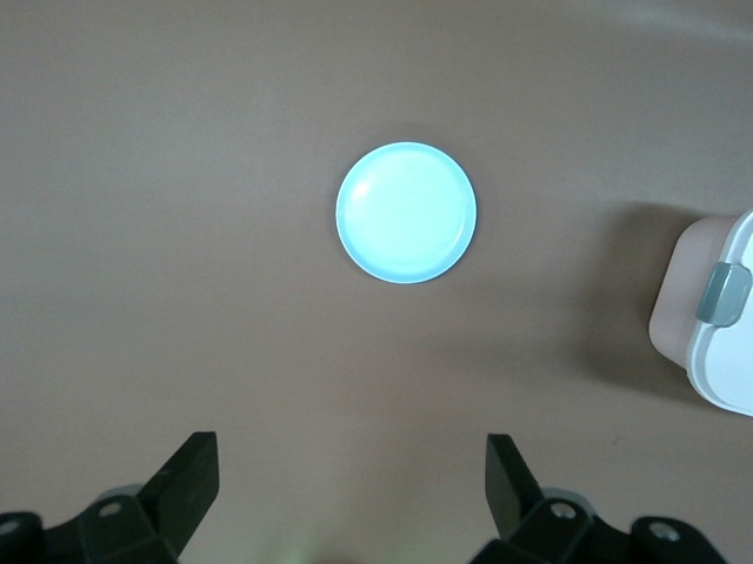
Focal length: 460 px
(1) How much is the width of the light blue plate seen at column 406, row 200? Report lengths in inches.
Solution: Looks like 7.3 in.
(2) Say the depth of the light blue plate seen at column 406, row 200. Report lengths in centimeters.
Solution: Estimated at 60.9 cm.
